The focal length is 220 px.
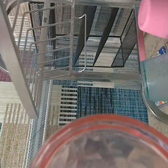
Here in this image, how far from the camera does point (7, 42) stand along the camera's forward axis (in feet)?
0.515

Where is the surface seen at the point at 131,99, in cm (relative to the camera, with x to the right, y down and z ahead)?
(18.6, 5.1, 88.0)

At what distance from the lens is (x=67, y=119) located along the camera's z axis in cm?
83.7

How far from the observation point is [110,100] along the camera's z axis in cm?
87.1

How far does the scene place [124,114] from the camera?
0.860 meters

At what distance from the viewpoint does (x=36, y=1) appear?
434 mm

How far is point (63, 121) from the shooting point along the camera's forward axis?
832mm

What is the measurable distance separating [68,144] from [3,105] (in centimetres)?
80.1

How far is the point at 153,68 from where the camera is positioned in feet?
1.051

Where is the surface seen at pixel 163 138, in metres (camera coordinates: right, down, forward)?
(0.028, 0.017, 0.080)

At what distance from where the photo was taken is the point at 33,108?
11.36 inches

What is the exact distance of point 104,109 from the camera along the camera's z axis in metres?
0.860

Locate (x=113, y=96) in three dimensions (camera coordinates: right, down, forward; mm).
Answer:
(117, 39, 877)
